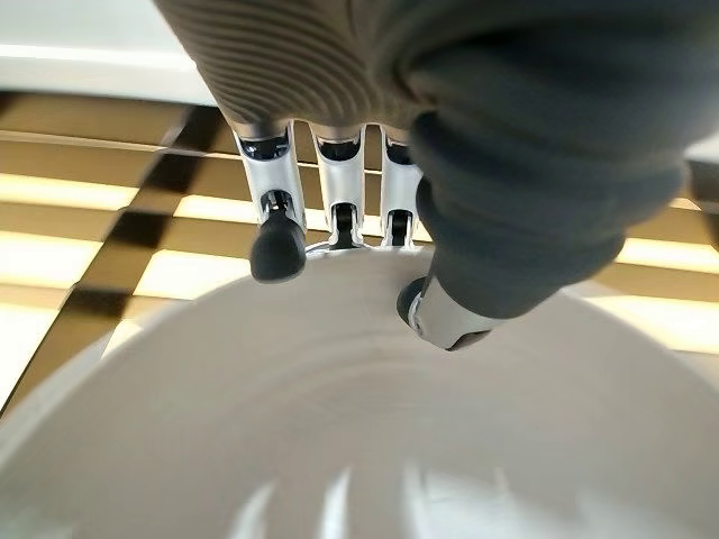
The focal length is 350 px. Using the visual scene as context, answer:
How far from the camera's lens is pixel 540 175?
68 mm

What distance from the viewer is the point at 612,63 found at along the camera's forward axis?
53mm

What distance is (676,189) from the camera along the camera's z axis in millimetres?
65

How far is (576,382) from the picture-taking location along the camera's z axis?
177mm

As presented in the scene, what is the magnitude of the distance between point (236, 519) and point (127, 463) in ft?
0.18

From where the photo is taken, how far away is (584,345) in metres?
0.10

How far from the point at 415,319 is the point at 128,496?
141mm

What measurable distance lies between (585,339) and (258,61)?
0.12 metres

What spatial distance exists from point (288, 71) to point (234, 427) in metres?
0.15

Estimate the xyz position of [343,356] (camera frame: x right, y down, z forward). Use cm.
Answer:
(-1.2, 3.4, 17.8)

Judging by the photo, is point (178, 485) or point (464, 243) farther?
point (178, 485)

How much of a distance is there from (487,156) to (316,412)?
15.6 cm

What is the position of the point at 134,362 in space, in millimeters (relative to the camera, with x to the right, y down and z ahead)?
(-54, 17, 82)

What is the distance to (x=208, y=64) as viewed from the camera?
0.09 metres

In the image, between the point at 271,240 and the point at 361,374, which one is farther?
the point at 361,374

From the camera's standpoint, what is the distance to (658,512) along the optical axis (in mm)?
151

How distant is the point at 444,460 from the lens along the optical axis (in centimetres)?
18.7

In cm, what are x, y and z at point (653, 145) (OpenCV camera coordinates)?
(5.0, -2.5, 6.1)

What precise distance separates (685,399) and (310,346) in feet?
0.57

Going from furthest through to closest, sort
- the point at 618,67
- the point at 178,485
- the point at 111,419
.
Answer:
the point at 178,485 → the point at 111,419 → the point at 618,67

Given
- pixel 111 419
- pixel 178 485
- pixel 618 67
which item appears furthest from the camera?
pixel 178 485

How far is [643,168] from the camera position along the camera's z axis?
65 millimetres

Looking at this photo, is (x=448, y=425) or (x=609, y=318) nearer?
(x=609, y=318)
